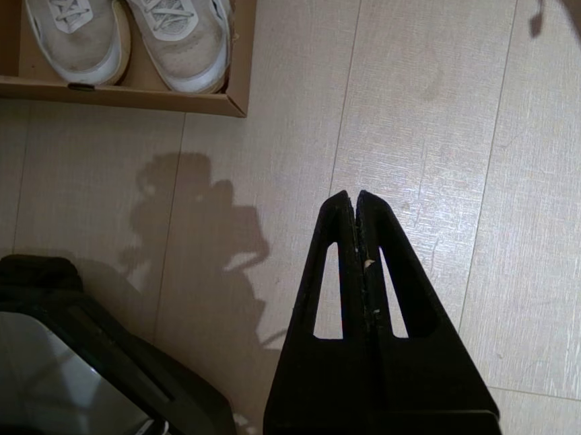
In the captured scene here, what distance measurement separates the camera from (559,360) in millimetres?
572

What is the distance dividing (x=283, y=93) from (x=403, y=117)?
162 millimetres

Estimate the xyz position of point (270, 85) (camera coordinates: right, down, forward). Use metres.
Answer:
(-0.026, -0.175, 0.578)

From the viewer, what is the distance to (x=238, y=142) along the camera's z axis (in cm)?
58.4

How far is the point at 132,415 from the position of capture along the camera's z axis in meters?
0.419

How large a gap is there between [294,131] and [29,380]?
1.311ft

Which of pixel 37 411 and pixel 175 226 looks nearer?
pixel 37 411

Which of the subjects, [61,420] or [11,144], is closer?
[61,420]

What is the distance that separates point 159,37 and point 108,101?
0.107 meters

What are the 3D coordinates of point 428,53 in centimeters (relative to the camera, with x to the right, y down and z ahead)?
(18.2, -21.7, 56.0)

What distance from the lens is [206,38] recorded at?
1.725 ft

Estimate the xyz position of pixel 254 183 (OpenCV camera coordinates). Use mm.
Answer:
(-47, -46, 586)

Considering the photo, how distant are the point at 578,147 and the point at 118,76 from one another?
23.91 inches

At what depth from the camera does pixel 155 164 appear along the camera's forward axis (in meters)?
0.593

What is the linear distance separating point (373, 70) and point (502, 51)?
17.2 cm

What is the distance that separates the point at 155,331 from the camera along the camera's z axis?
60.6 centimetres

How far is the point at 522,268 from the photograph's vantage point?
1.873ft

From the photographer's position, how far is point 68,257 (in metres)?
0.606

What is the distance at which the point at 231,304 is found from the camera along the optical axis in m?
0.598

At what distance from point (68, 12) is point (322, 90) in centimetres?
31.8
